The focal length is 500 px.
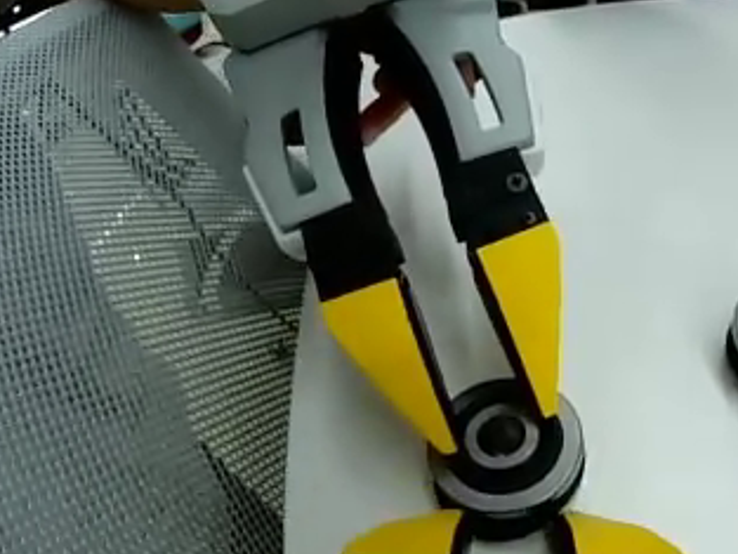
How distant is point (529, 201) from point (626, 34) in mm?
381

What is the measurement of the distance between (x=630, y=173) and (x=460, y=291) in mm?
109

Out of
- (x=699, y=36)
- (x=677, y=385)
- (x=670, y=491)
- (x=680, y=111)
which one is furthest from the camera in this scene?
(x=699, y=36)

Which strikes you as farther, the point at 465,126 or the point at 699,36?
the point at 699,36

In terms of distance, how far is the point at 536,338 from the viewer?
0.384 ft

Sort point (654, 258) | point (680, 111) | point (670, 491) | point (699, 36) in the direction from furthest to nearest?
point (699, 36) → point (680, 111) → point (654, 258) → point (670, 491)

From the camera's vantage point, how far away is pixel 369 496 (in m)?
0.14

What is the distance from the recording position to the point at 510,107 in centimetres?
12.2

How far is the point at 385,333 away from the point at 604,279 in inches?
3.91

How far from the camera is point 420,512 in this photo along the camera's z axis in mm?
133

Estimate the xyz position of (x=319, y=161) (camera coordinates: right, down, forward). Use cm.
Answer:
(-1.4, -3.0, 13.1)

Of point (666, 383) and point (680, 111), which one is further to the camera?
point (680, 111)

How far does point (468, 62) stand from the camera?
0.13 m

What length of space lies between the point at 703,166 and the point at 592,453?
0.17 metres

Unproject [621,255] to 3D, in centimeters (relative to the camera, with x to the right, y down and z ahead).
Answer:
(9.9, -0.8, 17.8)

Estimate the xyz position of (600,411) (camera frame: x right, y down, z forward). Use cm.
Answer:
(6.8, 4.2, 13.5)

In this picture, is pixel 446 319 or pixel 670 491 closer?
pixel 670 491

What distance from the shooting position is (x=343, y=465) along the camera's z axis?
0.15 meters

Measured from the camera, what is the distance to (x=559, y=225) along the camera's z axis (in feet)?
0.67

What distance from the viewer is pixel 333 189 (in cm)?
13.0

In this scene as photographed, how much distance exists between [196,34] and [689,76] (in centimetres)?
77.1

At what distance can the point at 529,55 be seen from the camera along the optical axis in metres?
0.38

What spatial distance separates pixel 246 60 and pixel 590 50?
34.0cm
